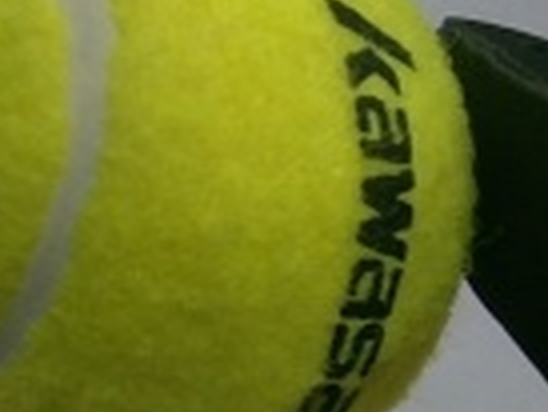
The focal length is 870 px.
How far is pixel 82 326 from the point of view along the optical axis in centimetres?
7.8

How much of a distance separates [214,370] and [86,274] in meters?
0.015

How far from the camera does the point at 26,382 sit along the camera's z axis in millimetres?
82

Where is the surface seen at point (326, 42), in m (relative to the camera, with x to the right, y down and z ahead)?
(0.004, -0.015, 0.083)

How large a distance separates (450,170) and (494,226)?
0.056 feet

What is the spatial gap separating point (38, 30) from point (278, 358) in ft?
0.122

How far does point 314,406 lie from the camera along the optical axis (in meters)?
0.087

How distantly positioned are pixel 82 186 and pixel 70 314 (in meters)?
0.012

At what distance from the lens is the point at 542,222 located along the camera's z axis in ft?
0.323

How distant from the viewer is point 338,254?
3.23 inches

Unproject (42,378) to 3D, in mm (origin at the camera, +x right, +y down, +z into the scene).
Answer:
(-22, 16, 81)

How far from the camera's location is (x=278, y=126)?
0.078 m

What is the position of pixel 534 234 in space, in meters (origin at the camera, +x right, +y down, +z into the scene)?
(0.026, 0.003, 0.100)

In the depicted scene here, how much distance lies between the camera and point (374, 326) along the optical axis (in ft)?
0.286

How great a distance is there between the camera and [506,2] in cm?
45.0

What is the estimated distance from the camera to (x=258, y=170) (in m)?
0.077
